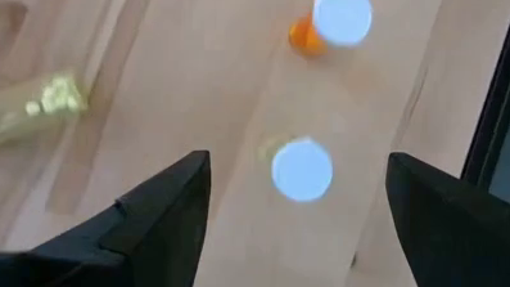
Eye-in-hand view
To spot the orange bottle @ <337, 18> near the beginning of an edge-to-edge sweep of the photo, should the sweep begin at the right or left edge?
Right
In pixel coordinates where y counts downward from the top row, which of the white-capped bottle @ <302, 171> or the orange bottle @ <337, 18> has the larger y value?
The white-capped bottle
